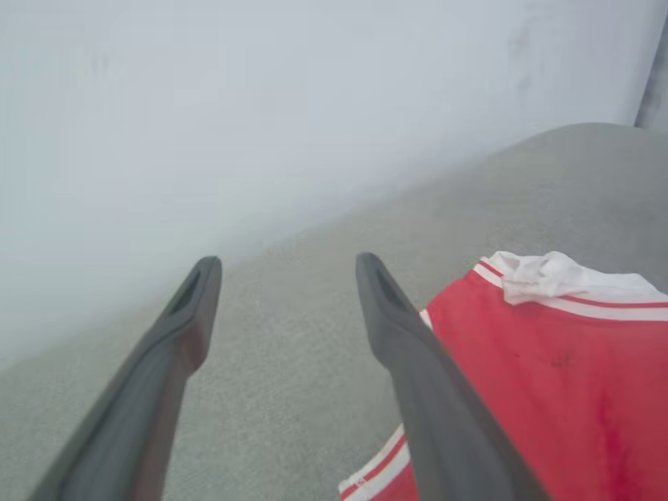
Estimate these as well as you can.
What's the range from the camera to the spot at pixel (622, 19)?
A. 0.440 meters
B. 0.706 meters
B
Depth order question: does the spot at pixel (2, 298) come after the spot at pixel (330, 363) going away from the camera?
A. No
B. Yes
B
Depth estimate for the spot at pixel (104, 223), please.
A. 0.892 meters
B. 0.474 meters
B
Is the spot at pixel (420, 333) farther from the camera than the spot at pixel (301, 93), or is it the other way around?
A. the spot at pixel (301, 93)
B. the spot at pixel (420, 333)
A
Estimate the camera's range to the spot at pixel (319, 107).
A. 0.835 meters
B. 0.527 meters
B
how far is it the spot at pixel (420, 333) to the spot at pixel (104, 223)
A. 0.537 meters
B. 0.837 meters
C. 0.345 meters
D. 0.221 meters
A
